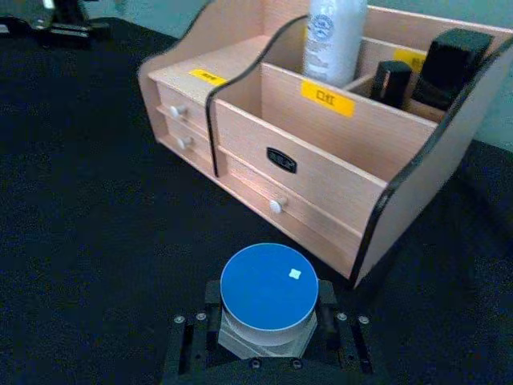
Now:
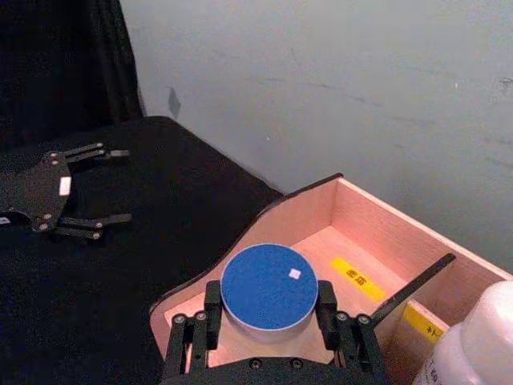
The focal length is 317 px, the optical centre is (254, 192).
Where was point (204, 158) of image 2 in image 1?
[157, 40]
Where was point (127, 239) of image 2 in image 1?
[101, 89]
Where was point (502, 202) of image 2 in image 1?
out of view
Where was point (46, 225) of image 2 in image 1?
[42, 26]
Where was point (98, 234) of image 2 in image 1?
[86, 35]
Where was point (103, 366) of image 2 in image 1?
[104, 147]
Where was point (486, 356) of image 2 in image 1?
out of view
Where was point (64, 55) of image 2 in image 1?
out of view
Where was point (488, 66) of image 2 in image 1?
out of view
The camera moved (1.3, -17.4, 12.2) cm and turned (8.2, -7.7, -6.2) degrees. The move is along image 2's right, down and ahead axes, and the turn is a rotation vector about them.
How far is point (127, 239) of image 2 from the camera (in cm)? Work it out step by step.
Same point in image 1: (101, 89)
Lens distortion: small
Without the rotation = (101, 89) rotated by (-8.2, 7.7, 6.2) degrees = (163, 129)
Shift in y = 129 - 239 = -110 px
Pixels from centre = 129 - 192 = -63 px
Depth = (focal length × move down - pixels from centre × move ahead) / shift = (317 × (-17.4) - (-63) × 12.2) / (-110) = (-5515.8 - (-768.6)) / (-110) = -4747.2 / (-110) = 43.2 cm
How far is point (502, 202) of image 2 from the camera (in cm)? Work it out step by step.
Same point in image 1: out of view, so can't triangulate
Depth by eye ≈ 25.5 cm
